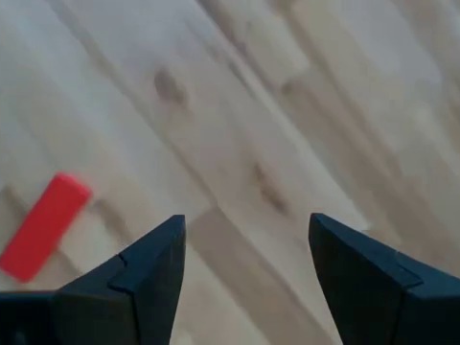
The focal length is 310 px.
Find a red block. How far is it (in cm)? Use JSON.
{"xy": [31, 247], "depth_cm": 25.0}
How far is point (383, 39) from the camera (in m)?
0.267
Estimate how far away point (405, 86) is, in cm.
26.9
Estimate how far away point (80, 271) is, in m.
0.266
